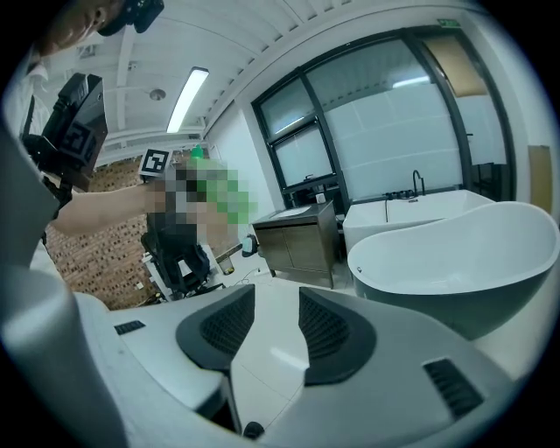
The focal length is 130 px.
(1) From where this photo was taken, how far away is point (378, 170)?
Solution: I'd say 1256 millimetres.
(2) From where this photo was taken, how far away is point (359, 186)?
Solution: I'd say 1471 millimetres.
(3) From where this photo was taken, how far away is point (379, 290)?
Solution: I'd say 409 millimetres.
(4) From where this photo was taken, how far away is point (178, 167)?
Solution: I'd say 233 millimetres.
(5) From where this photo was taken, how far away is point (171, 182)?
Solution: I'd say 231 millimetres.
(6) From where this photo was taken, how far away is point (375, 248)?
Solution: I'd say 750 millimetres.
